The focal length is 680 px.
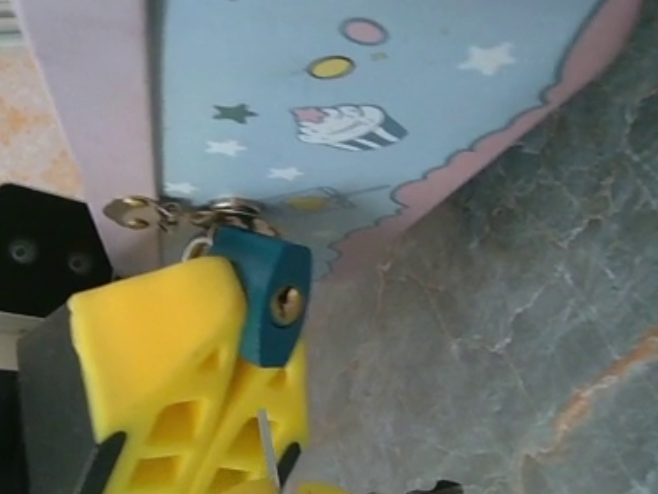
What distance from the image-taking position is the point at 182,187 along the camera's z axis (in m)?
0.135

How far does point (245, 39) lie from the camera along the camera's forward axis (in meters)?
0.095

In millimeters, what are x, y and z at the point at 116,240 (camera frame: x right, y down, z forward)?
(-53, -2, 166)

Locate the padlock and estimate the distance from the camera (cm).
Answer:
[266,299], 12.9 cm

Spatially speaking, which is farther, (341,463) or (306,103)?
(341,463)

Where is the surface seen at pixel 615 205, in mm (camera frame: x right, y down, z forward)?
(65, -9, 158)

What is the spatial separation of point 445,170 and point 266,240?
0.121 ft

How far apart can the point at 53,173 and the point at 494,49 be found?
753 mm

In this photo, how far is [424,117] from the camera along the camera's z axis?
10.8cm

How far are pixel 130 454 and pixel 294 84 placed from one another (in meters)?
0.076

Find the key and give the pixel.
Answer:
(267, 449)

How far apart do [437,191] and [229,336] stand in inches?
1.90

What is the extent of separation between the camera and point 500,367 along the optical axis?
0.683ft

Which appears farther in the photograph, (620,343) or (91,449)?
(620,343)

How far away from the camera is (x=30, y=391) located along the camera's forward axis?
5.95 inches

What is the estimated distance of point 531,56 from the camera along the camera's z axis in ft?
0.310

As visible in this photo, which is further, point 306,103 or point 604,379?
point 604,379

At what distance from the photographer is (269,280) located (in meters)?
0.129

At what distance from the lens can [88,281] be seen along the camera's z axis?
20.9cm
